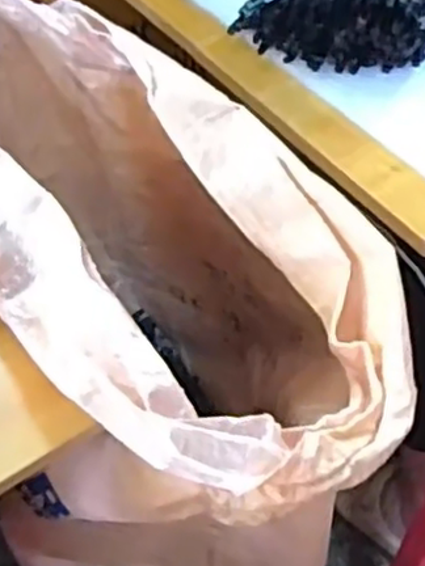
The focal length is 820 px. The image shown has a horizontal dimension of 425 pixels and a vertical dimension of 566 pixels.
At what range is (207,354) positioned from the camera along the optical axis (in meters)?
0.941

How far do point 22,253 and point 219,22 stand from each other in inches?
14.61

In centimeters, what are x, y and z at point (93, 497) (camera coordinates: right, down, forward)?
(-7.3, 13.2, 50.5)

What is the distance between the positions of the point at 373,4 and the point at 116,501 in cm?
45.2

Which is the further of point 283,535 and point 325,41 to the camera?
point 325,41

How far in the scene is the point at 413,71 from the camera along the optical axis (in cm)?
71.8

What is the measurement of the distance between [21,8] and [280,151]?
0.221m

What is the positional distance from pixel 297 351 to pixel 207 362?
191 mm

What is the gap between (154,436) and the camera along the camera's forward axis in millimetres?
395

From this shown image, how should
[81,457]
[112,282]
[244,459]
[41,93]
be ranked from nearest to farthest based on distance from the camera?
[244,459] < [81,457] < [41,93] < [112,282]

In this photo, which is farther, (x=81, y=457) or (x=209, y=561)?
(x=209, y=561)

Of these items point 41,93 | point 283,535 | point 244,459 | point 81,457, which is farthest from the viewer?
point 41,93

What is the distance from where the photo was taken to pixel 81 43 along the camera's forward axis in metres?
0.586

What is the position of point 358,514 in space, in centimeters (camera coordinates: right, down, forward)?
(16.6, 26.2, 93.2)

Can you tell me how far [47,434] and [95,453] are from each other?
0.203 feet

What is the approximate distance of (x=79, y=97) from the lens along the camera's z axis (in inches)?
25.05

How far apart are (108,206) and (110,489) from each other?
0.340 metres

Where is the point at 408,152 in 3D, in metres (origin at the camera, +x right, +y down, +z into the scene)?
(0.159, -0.106, 0.661)

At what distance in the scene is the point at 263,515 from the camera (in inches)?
16.56

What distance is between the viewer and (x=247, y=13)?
2.439ft

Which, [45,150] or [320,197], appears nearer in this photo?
[320,197]

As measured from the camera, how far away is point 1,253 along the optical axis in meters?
0.468

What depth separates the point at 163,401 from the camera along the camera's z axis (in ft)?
1.334
